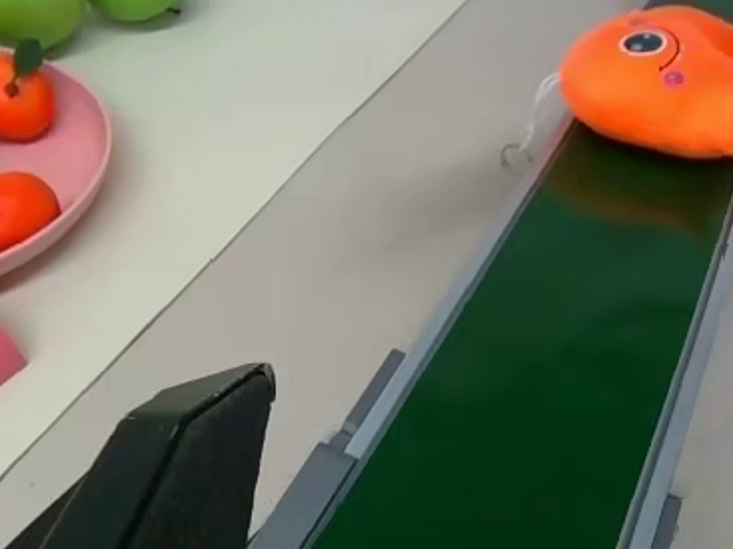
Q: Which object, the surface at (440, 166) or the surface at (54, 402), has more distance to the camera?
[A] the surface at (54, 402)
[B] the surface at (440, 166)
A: B
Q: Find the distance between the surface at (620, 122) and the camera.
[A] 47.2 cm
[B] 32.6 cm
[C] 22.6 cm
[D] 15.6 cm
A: B
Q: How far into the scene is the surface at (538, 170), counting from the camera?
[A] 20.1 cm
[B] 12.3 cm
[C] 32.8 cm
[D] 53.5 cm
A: C
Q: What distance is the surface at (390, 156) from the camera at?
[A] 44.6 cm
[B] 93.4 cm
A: A
